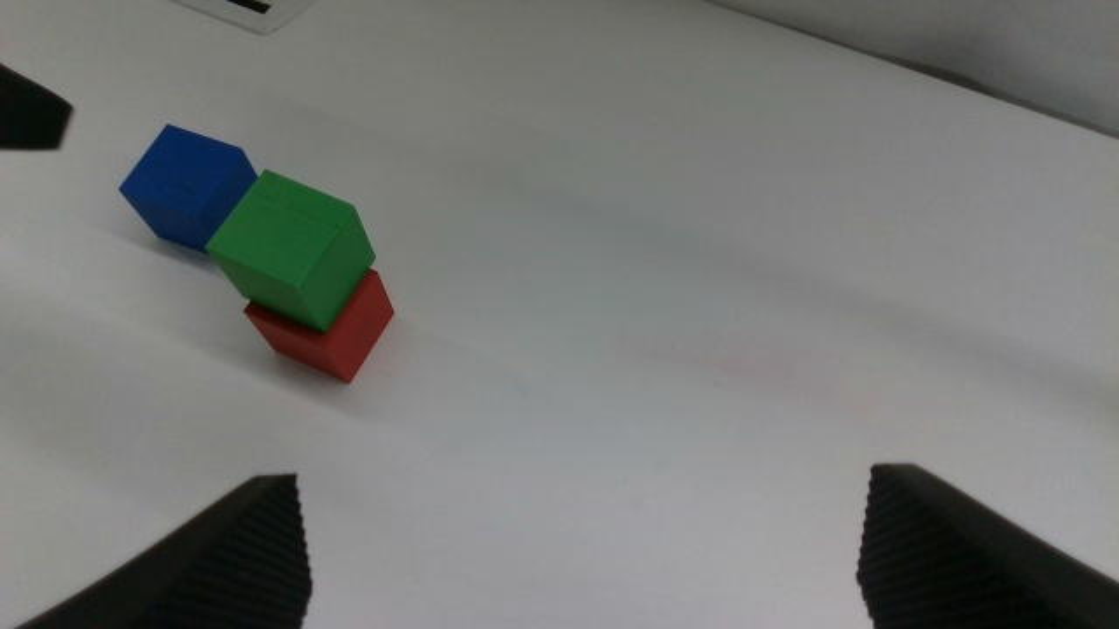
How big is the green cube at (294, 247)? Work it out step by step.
Real span ≈ 6.9 cm
Opposite edges: (235, 208), (354, 288)
Span in pixels = √((354 - 235)² + (288 - 208)²) = 143 px
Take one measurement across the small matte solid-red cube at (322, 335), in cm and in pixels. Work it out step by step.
Real span ≈ 6.5 cm
Opposite edges: (275, 349), (390, 317)
Span in pixels = √((390 - 275)² + (349 - 317)²) = 119 px
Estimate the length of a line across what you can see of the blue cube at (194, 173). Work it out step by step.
Real span ≈ 6.8 cm
Opposite edges: (154, 230), (218, 140)
Span in pixels = √((218 - 154)² + (230 - 140)²) = 110 px
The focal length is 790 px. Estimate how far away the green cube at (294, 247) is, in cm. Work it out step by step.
Depth = focal length · real span / span in pixels = 790 · 6.9 / 143 = 38.1 cm
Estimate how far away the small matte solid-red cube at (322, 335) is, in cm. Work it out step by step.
Depth = focal length · real span / span in pixels = 790 · 6.5 / 119 = 43.2 cm
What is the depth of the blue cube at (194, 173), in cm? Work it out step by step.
Depth = focal length · real span / span in pixels = 790 · 6.8 / 110 = 48.8 cm
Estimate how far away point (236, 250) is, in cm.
37.9
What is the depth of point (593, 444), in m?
0.430
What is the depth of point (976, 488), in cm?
41.8
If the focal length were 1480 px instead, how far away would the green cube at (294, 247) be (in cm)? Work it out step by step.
Depth = focal length · real span / span in pixels = 1480 · 6.9 / 143 = 71.4 cm
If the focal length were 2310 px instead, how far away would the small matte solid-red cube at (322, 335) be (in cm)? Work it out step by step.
Depth = focal length · real span / span in pixels = 2310 · 6.5 / 119 = 126.2 cm
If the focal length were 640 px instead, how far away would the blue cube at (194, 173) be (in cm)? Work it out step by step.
Depth = focal length · real span / span in pixels = 640 · 6.8 / 110 = 39.6 cm
